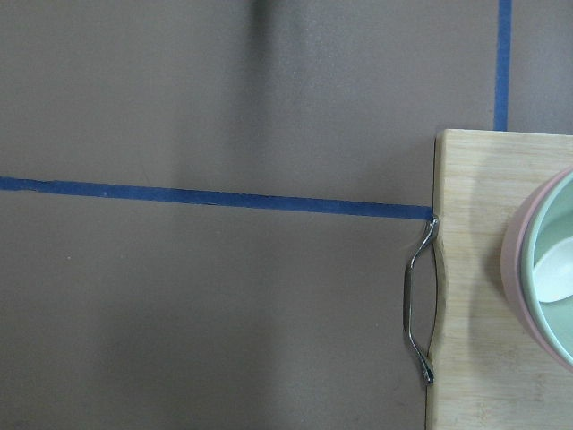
So how far away from us is the surface at <117, 184> in this picture?
0.303 metres
For the log: distance between the surface at <49, 41> and the surface at <178, 90>?
0.104 metres
Along the viewing direction, how far away is the surface at <49, 41>?
0.308 metres
Work out how far the surface at <178, 90> is from the camera's viewpoint.
0.307 metres
Estimate depth: the surface at <244, 244>.
0.302 metres
The surface at <27, 306> is less than 0.2 metres from camera, true?
no
